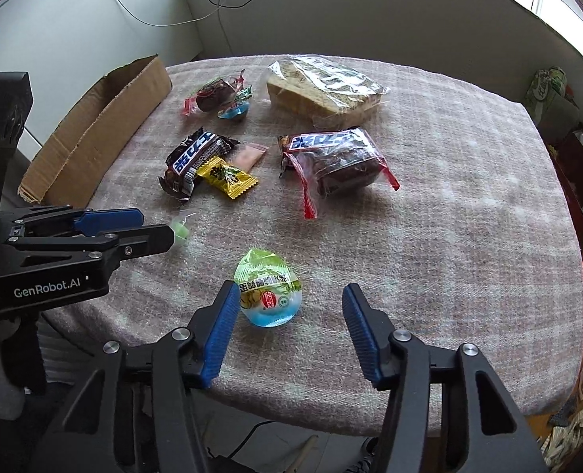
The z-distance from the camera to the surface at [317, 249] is 16.9 cm.
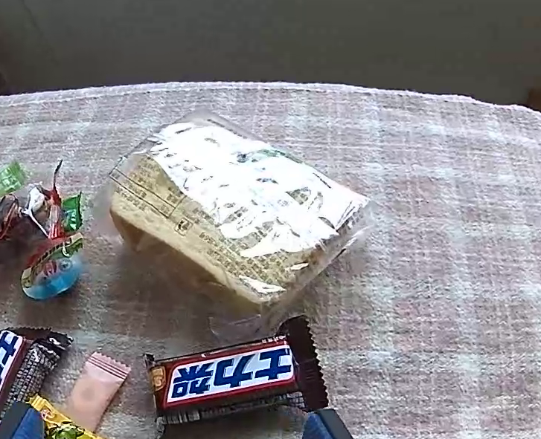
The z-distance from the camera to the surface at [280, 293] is 19.0 cm.
